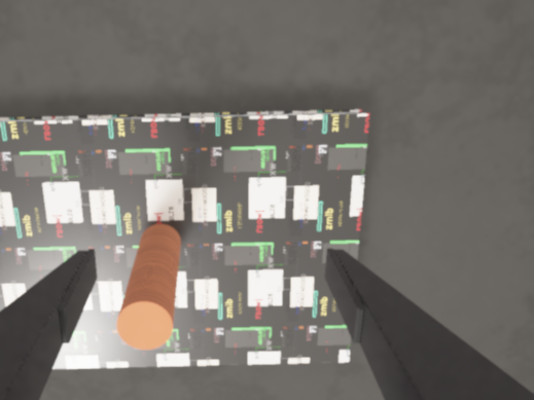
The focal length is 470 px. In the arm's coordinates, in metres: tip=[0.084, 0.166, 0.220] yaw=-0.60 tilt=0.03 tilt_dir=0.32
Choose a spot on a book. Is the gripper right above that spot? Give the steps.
Book: pixel (187, 180)
Going straight down, the gripper lands at: (206, 157)
Gap right in the picture ≈ -0.012 m
Gap up in the picture ≈ -0.013 m
Picture right, in the arm's axes = (cos(yaw), sin(yaw)) = (cos(-0.60), sin(-0.60)) = (0.825, -0.565)
Picture up, in the arm's axes = (-sin(yaw), cos(yaw)) = (0.565, 0.825)
Move = gap right × picture right + gap up × picture up = -0.012 × (0.825, -0.565) + (-0.013) × (0.565, 0.825) = (-0.017, -0.004) m
New position = tip + move = (0.084, 0.166) + (-0.017, -0.004) = (0.067, 0.162) m
Distance to move = √((-0.017)² + (-0.004)²) = 0.017 m
Lined up (within 0.02 m)? 0.017 < 0.02, so yes
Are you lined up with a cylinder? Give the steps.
Cylinder: pixel (151, 290)
Going straight down, the gripper lands at: (206, 157)
Gap right in the picture ≈ -0.026 m
Gap up in the picture ≈ -0.040 m
Picture right, in the arm's axes = (cos(yaw), sin(yaw)) = (cos(-0.60), sin(-0.60)) = (0.825, -0.565)
Picture up, in the arm's axes = (-sin(yaw), cos(yaw)) = (0.565, 0.825)
Move = gap right × picture right + gap up × picture up = -0.026 × (0.825, -0.565) + (-0.040) × (0.565, 0.825) = (-0.044, -0.018) m
New position = tip + move = (0.084, 0.166) + (-0.044, -0.018) = (0.040, 0.148) m
Distance to move = √((-0.044)² + (-0.018)²) = 0.048 m
Lined up (within 0.02 m)? 0.048 ≥ 0.02, so no
